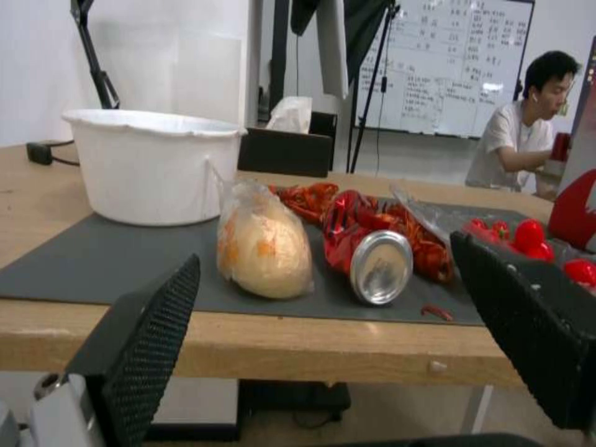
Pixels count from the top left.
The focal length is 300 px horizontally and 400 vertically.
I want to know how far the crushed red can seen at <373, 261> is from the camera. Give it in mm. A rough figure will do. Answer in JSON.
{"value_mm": 242}

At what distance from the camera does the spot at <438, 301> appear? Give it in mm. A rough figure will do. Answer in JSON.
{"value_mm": 273}

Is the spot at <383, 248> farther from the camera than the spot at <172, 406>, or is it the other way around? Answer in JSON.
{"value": "spot at <172, 406>"}

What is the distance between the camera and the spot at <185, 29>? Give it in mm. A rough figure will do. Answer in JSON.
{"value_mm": 724}

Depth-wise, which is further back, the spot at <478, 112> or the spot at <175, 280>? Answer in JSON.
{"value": "spot at <478, 112>"}

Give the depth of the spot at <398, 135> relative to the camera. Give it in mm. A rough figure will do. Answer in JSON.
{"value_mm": 2757}

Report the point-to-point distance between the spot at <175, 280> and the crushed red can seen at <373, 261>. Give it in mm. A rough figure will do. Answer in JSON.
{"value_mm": 175}

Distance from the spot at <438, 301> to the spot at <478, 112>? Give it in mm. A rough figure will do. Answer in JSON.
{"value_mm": 2861}

